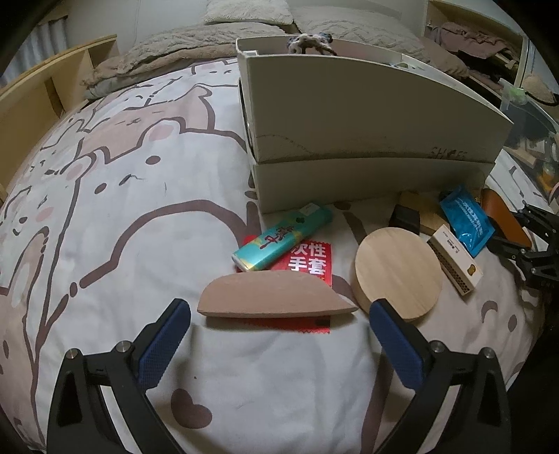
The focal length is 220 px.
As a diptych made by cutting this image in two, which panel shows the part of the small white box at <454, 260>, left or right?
right
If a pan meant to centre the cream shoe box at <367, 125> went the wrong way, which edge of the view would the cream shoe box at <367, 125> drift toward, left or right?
right
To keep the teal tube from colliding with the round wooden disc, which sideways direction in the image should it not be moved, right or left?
right
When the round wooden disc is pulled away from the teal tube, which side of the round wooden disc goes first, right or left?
right
